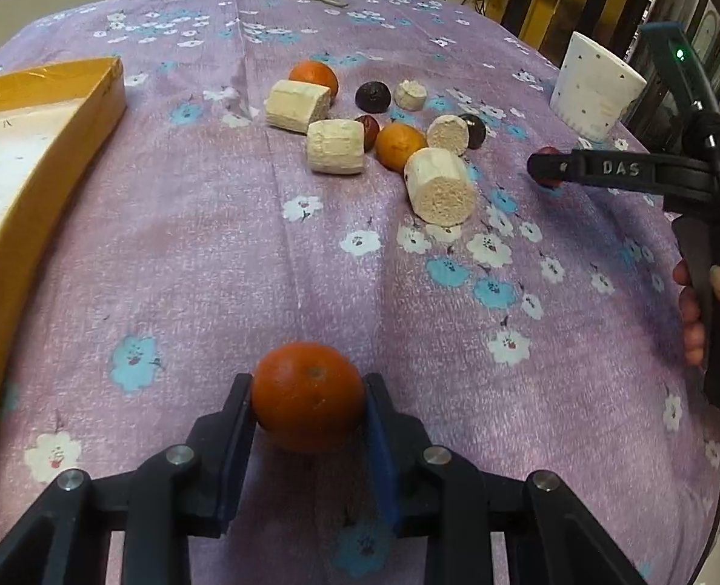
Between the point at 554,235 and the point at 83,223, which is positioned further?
the point at 554,235

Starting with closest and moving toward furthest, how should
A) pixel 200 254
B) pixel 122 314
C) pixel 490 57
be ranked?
pixel 122 314 → pixel 200 254 → pixel 490 57

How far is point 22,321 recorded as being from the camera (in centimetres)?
11.5

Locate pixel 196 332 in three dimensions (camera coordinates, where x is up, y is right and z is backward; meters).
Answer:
(-0.016, -0.064, -0.136)

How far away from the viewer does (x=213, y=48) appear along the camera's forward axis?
27.9 centimetres

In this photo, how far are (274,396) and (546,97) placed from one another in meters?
0.47

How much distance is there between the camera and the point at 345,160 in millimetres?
187

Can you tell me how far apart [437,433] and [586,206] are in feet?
0.74

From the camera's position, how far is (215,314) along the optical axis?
0.14 m

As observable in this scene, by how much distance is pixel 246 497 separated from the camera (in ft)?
0.35

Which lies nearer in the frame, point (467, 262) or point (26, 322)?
point (26, 322)

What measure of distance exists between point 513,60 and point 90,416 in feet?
1.95

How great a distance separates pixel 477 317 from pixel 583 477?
0.10 meters

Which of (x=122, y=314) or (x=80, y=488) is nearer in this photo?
(x=80, y=488)

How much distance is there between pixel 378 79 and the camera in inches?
11.10

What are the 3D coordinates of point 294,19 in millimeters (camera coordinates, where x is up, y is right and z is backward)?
(333, -67, -360)

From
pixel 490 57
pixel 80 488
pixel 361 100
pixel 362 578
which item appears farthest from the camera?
pixel 490 57

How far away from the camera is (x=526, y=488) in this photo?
0.07m

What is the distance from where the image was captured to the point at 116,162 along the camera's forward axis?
0.582 ft

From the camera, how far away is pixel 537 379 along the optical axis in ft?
0.51

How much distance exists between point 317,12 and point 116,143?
1.183 feet

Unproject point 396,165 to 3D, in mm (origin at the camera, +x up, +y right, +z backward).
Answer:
(72, 22, -203)

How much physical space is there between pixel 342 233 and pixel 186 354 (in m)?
0.09
